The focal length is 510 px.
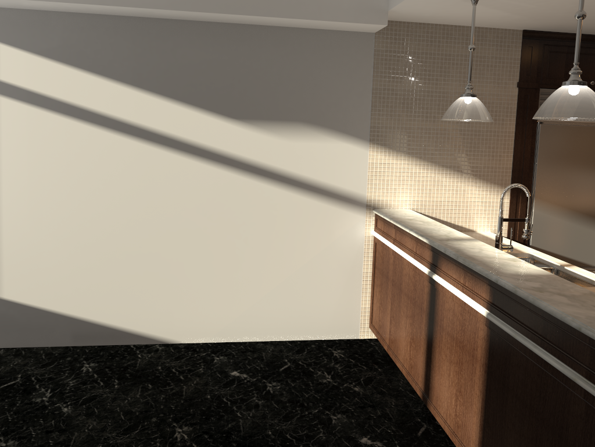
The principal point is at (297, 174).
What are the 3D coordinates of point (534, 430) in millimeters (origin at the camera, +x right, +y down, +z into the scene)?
(949, 1025, 2056)

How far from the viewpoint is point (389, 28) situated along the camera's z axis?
404 cm

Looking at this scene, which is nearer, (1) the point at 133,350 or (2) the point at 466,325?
(2) the point at 466,325

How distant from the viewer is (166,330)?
4.02 meters

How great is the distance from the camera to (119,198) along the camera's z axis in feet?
12.7

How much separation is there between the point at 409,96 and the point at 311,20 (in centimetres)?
103

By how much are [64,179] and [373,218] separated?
2392 millimetres

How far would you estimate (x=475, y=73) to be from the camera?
13.7ft

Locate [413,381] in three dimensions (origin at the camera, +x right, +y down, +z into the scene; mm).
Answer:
(744, 1323, 3292)

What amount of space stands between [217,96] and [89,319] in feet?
6.45

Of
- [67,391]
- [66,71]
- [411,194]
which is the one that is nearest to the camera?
[67,391]

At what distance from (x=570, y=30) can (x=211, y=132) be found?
300 cm

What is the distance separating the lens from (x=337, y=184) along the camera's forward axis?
4.11 m

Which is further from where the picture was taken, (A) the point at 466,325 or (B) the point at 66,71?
(B) the point at 66,71

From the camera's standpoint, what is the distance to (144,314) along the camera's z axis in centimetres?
398

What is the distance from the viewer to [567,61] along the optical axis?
431 centimetres

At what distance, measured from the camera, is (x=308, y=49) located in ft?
13.0

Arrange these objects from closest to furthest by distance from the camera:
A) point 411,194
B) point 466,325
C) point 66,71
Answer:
point 466,325 → point 66,71 → point 411,194

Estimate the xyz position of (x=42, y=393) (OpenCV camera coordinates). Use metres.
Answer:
(-1.61, 1.38, 3.23)

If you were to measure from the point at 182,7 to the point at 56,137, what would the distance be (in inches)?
52.5

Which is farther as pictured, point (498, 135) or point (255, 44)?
point (498, 135)

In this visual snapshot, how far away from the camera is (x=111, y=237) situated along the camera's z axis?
3.89 m

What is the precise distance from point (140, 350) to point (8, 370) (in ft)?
2.88
